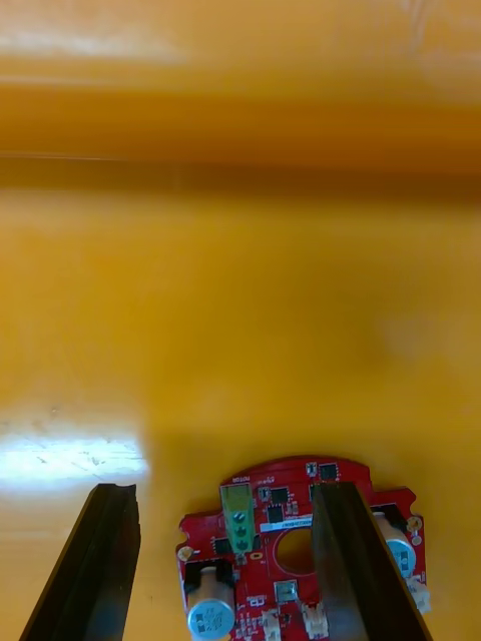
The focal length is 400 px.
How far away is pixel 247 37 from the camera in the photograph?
0.333 feet

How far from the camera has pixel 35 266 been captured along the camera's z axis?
11.6 centimetres

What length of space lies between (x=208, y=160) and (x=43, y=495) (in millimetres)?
129

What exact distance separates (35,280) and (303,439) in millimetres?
102

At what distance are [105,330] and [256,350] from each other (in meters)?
0.05

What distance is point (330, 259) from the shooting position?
0.12m

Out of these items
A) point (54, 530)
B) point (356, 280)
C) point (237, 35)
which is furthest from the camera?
point (54, 530)

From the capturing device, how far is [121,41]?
0.330 ft

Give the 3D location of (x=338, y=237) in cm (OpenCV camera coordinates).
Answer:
(3.2, -2.2, 11.8)

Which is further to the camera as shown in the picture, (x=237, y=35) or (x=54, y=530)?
(x=54, y=530)

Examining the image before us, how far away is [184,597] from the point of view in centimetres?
14.0

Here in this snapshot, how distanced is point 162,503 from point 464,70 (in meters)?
0.17

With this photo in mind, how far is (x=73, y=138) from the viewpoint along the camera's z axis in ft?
0.35

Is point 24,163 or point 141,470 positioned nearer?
point 24,163

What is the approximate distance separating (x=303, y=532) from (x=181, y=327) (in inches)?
3.57

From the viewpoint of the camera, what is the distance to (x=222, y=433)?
0.14 m

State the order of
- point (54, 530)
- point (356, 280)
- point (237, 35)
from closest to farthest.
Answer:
1. point (237, 35)
2. point (356, 280)
3. point (54, 530)

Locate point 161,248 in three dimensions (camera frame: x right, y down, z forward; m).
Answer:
(-0.020, -0.018, 0.117)

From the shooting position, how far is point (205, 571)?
14.0cm

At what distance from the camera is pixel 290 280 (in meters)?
0.12

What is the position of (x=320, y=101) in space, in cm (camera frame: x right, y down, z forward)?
(2.4, -5.7, 10.7)

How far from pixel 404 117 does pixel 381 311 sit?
0.187 feet

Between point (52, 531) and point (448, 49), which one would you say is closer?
point (448, 49)
